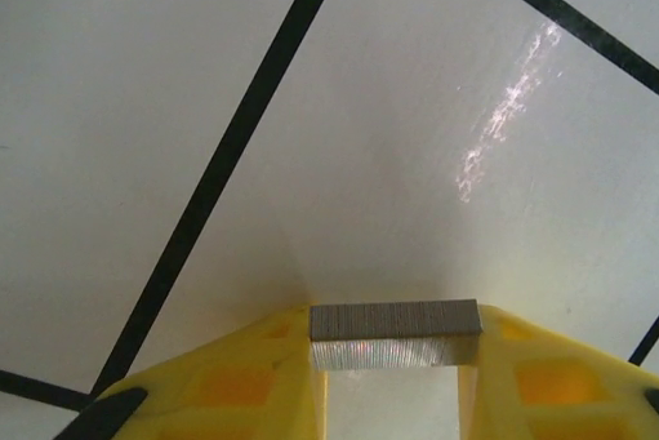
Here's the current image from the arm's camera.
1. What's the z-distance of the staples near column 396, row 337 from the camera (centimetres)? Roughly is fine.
Approximately 8 cm
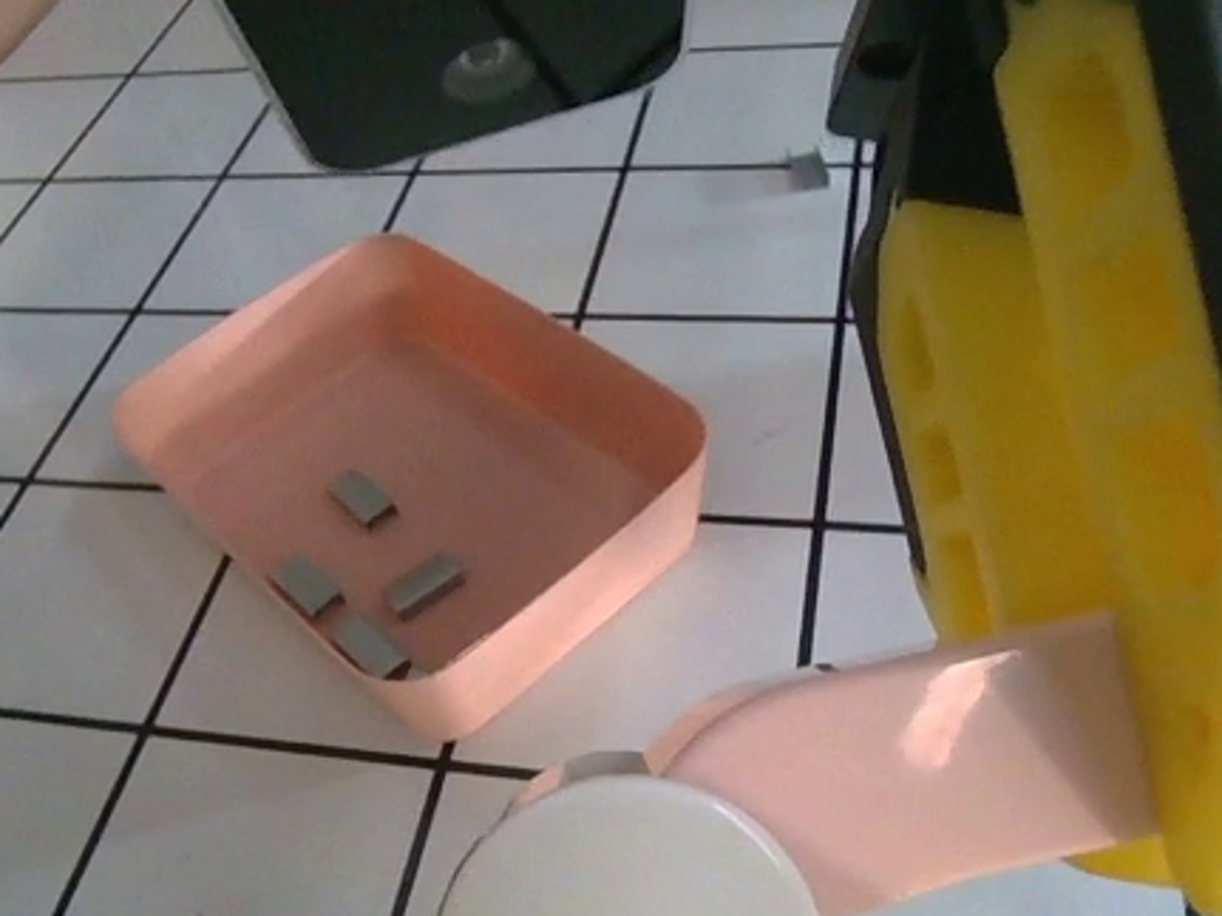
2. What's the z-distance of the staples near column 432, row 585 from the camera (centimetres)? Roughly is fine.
Approximately 36 cm
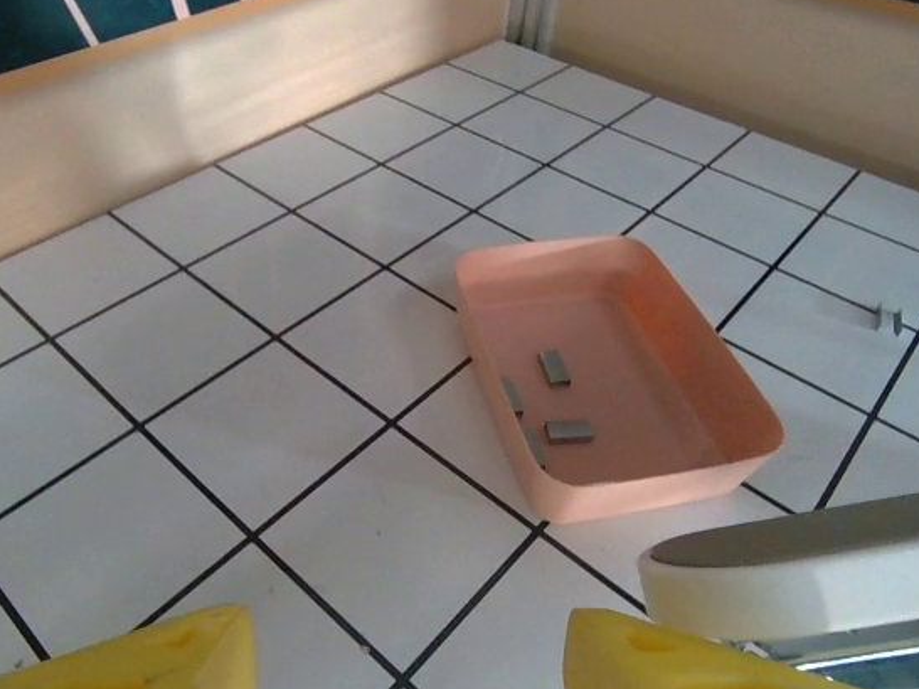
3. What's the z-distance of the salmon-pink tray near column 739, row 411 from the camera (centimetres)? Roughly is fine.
Approximately 35 cm
